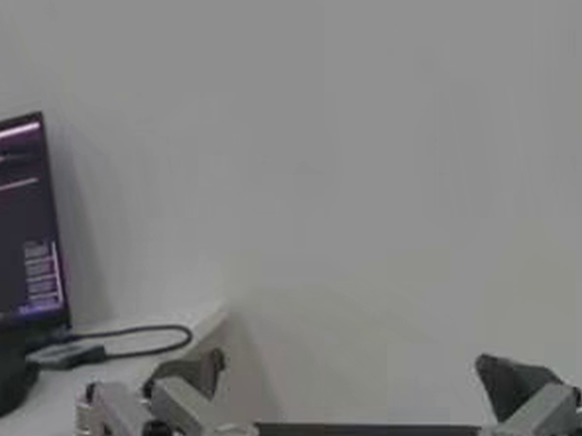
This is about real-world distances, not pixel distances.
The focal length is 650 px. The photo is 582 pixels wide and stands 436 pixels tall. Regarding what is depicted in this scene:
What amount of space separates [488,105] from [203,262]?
364 mm

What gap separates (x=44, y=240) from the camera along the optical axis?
2.520 feet

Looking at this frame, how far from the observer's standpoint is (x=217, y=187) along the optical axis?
0.75 m

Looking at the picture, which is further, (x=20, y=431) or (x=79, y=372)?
(x=79, y=372)

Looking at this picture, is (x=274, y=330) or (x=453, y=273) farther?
(x=274, y=330)

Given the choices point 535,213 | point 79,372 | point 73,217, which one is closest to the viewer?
point 79,372

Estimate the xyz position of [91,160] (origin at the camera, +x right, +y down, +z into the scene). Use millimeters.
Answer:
(-237, -70, 786)

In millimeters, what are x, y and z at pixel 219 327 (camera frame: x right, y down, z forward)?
(-82, 126, 762)

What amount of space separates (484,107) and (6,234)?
56.7 cm

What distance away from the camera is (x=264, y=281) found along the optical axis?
0.74 meters

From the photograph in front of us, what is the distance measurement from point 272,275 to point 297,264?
3.3 cm

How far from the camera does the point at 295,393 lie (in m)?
0.75

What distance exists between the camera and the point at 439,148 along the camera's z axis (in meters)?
0.68

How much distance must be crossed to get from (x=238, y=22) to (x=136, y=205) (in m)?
0.24

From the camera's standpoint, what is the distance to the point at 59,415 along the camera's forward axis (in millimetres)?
475

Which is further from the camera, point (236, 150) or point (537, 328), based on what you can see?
point (236, 150)

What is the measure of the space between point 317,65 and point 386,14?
9.1 centimetres

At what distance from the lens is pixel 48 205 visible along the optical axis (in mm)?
768

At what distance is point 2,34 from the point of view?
80.2 centimetres

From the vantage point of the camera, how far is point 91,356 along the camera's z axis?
601 mm

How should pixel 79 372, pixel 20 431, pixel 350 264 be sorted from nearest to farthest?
1. pixel 20 431
2. pixel 79 372
3. pixel 350 264

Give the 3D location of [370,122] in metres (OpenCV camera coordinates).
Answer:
(0.087, -0.103, 0.696)

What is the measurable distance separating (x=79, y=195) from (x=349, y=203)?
0.33 meters
